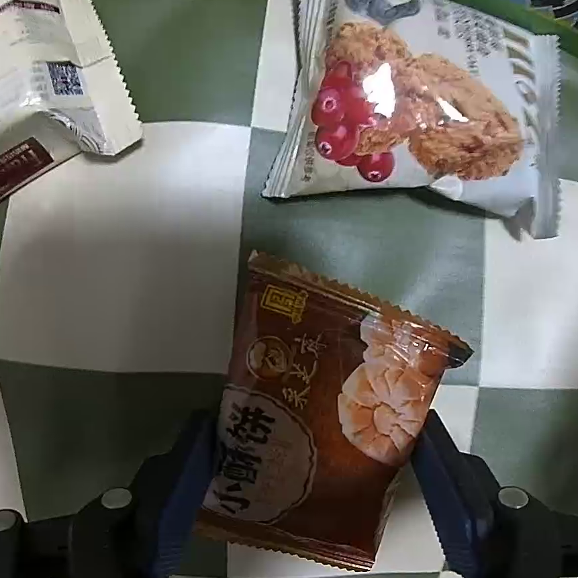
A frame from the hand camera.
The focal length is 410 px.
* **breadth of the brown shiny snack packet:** 4.9 cm.
